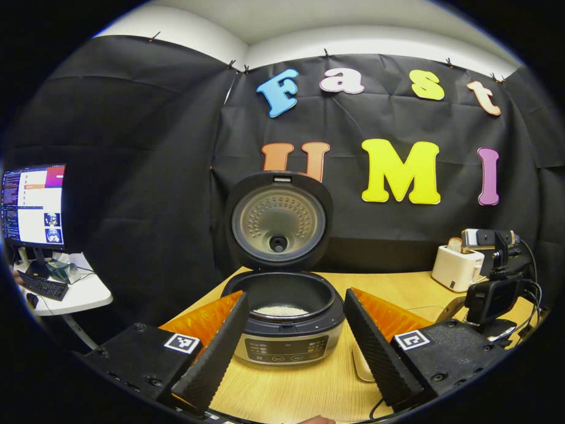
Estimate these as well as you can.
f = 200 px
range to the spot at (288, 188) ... 14.0 inches
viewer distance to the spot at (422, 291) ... 19.6 inches
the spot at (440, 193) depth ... 23.2 inches
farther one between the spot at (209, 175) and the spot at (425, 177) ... the spot at (209, 175)
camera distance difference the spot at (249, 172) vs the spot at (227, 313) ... 31.4 inches
